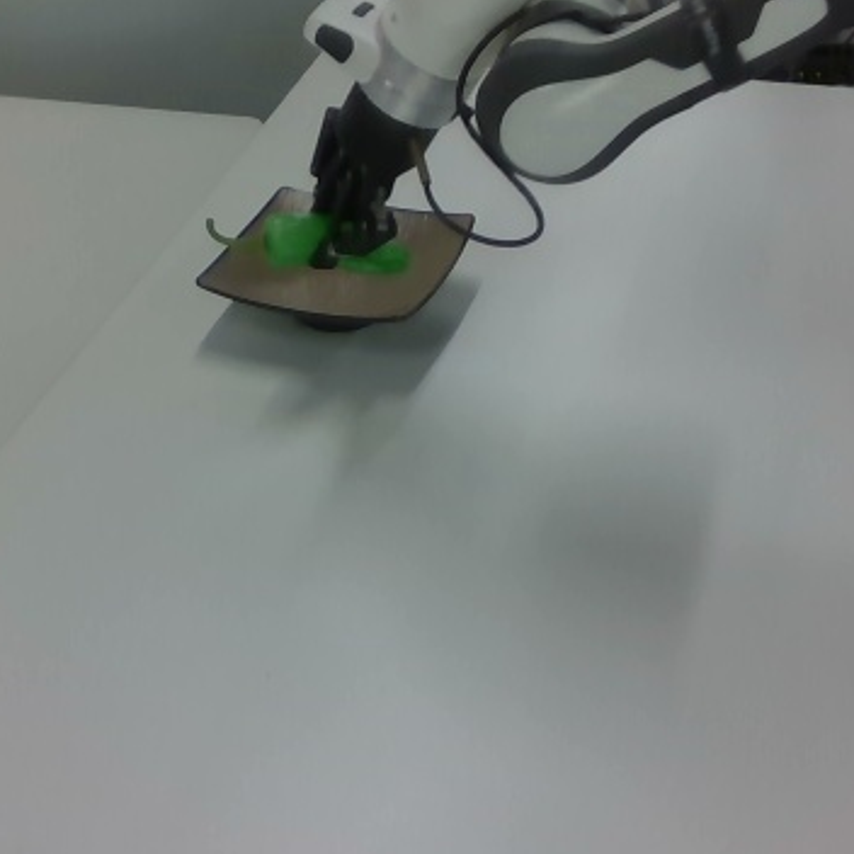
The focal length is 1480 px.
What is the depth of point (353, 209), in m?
1.192
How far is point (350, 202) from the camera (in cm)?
118.3
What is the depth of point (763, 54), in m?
0.909
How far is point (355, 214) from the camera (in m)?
1.191
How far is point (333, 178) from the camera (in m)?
1.209
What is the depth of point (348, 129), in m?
1.130
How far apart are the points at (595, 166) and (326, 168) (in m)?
0.282
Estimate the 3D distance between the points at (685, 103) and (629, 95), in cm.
3.6
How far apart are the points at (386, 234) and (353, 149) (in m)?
0.072
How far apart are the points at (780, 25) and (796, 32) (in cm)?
1.2
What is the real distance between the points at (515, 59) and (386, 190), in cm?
20.7
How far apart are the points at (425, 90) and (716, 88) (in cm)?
21.7
